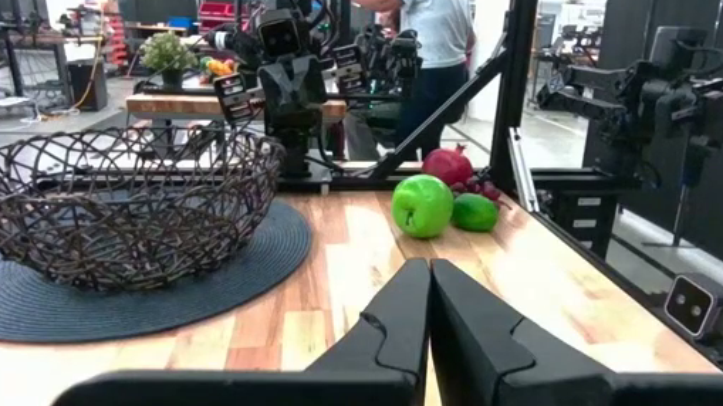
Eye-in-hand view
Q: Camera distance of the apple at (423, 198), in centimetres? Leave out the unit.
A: 56.8
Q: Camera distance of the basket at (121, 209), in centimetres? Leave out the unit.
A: 37.6
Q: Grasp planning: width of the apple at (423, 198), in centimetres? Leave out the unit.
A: 7.5
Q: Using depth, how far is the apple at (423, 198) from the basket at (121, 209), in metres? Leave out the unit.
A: 0.325
